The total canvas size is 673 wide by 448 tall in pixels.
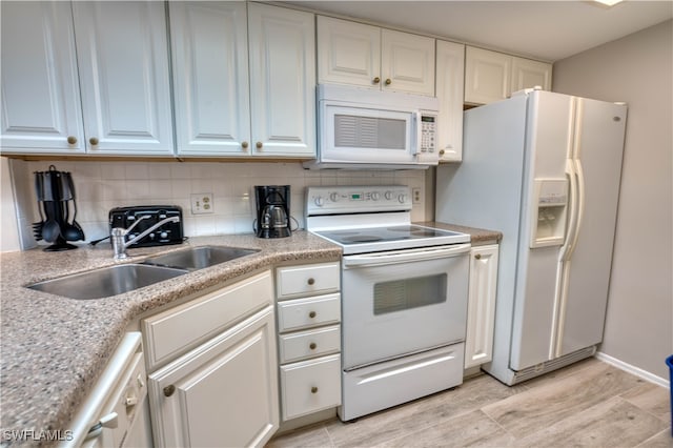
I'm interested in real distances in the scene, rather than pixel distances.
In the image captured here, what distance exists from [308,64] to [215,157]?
68 cm

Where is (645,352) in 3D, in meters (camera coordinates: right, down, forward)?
(1.87, 0.78, 1.90)

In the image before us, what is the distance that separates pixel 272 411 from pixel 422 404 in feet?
2.78

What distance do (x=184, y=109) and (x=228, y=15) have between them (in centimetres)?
49

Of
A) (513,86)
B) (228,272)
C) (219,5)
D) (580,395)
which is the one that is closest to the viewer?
(228,272)

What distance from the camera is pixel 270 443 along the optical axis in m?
1.49

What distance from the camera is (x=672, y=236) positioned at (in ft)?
5.78

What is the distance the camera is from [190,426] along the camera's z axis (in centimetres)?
101

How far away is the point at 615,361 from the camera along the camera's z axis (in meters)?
2.04

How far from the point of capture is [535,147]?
1628mm

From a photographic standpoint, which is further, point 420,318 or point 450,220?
point 450,220

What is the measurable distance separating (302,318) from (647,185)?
213 cm

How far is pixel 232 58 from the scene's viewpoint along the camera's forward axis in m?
1.48

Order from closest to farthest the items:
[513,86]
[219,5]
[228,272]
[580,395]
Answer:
1. [228,272]
2. [219,5]
3. [580,395]
4. [513,86]

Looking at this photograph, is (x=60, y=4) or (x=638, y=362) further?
(x=638, y=362)

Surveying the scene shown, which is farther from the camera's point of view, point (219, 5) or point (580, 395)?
point (580, 395)

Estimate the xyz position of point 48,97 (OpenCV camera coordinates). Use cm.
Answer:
(-114, -50, 124)

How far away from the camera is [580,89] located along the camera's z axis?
2146 mm

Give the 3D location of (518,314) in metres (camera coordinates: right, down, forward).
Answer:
(1.04, 0.52, 1.78)

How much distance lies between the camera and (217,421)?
1096 mm

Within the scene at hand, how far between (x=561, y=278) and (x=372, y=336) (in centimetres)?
120

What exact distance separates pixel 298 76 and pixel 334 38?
300 mm

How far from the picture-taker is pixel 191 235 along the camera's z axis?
179 centimetres
